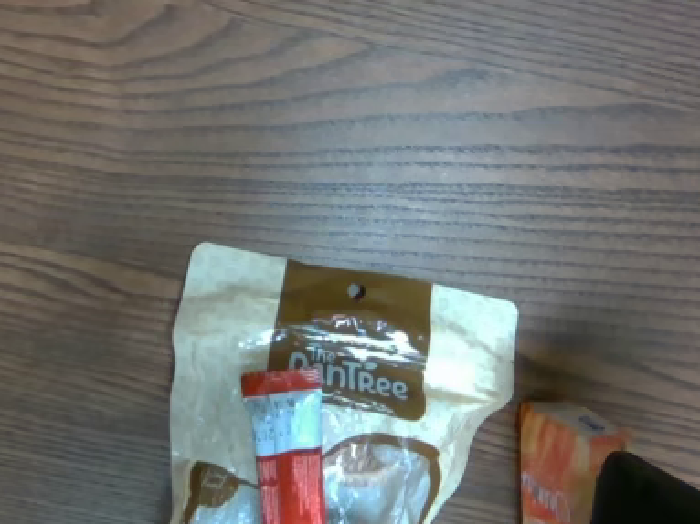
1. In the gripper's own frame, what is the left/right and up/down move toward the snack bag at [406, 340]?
Shift 6.0 cm right and 7.1 cm down.
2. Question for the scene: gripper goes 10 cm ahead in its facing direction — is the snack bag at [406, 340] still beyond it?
Yes
